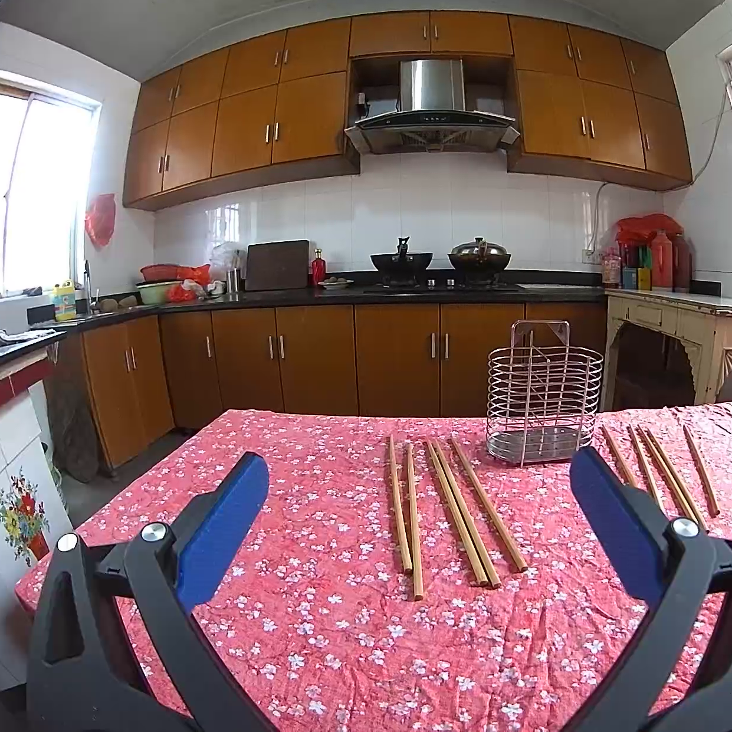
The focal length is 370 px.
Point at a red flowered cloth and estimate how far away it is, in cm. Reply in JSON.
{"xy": [314, 619], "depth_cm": 19.4}
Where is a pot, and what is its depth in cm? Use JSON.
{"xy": [478, 256], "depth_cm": 166.9}
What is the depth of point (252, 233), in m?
2.044
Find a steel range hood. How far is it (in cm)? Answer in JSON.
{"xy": [432, 121], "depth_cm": 148.6}
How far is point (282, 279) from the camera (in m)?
2.008
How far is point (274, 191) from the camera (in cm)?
199.4
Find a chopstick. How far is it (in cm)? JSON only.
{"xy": [521, 565], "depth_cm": 24.5}
